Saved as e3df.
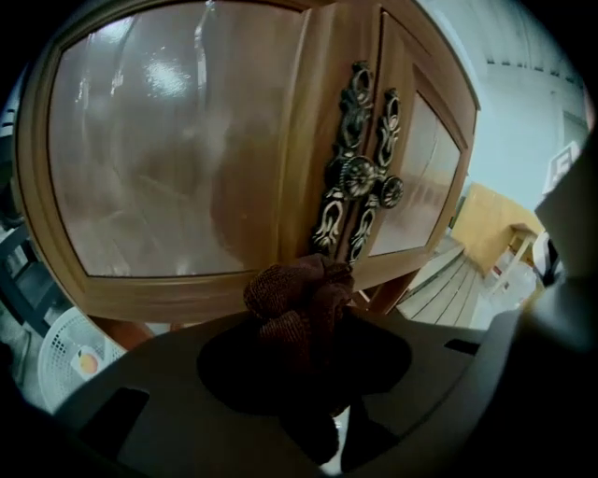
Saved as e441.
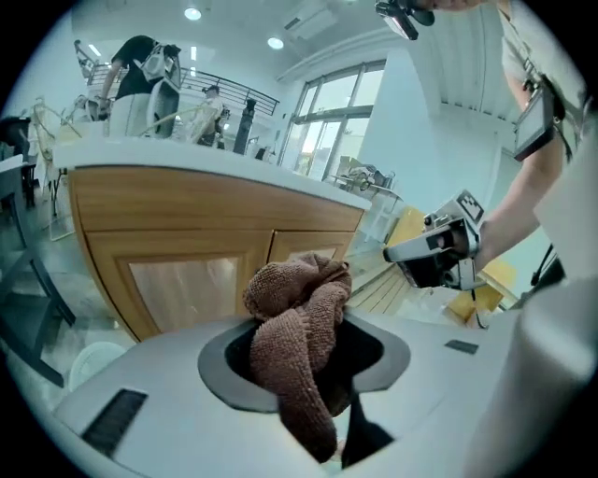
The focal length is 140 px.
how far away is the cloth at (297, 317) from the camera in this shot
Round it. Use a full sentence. The range from the camera to the cloth at (297, 317) is 0.07 meters.
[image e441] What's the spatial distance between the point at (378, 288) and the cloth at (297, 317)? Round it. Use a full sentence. The straight-line distance between the point at (378, 288) and the cloth at (297, 317) is 1.42 meters.
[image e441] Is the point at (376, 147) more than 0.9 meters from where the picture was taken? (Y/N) Y
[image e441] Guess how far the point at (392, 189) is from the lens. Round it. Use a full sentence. The point at (392, 189) has a depth from the camera of 1.67 meters.
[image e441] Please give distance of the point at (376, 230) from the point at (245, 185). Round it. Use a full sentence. The actual distance between the point at (376, 230) and the point at (245, 185) is close to 2.24 meters.
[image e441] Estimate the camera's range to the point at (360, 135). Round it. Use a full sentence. The range from the camera to the point at (360, 135) is 2.56 meters.
